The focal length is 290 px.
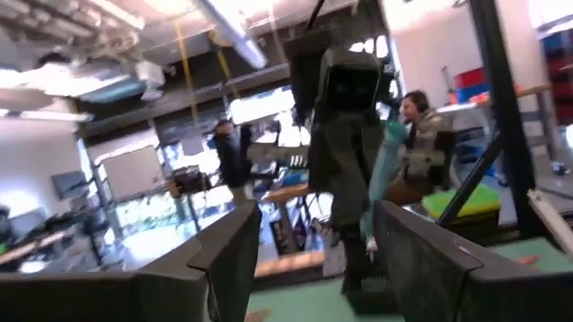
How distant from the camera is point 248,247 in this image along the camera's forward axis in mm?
87

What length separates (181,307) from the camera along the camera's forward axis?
0.156 ft

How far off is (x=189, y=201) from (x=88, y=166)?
4.753 ft

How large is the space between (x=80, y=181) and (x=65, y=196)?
0.810 feet

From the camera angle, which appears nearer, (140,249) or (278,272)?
(278,272)

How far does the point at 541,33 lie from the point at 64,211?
580.2cm

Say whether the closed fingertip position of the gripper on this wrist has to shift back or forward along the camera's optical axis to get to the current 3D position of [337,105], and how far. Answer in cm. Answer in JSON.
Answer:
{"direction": "forward", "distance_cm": 16.3}

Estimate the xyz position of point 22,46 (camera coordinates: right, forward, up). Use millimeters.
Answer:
(-2427, 2617, 1084)

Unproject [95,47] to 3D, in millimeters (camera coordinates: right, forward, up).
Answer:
(-2036, 3010, 1231)

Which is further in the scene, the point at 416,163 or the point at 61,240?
the point at 61,240

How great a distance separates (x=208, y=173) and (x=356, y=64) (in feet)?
12.046

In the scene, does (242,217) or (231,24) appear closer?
(242,217)

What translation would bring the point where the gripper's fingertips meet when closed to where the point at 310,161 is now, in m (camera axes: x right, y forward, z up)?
(0.008, 0.138, 0.022)

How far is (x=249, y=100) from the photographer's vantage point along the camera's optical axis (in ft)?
13.327

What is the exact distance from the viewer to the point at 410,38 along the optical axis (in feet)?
11.347

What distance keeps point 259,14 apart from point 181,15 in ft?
2.862

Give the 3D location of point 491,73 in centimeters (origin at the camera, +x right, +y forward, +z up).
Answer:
(39.9, 56.8, 18.1)

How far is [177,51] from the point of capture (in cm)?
388.0

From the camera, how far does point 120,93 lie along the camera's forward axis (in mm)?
3835

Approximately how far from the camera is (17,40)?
2.541 meters

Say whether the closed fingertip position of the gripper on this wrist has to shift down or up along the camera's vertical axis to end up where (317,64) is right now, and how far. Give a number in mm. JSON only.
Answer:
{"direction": "up", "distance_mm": 125}

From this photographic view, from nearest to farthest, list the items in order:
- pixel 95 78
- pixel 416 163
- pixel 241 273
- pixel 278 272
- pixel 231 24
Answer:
pixel 241 273
pixel 416 163
pixel 278 272
pixel 231 24
pixel 95 78

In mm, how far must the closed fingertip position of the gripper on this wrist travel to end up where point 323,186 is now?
132

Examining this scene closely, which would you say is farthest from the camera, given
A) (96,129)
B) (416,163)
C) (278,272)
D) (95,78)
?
(96,129)

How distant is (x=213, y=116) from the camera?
4075 millimetres

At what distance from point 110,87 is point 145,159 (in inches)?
39.81

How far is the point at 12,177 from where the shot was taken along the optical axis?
300.2 cm
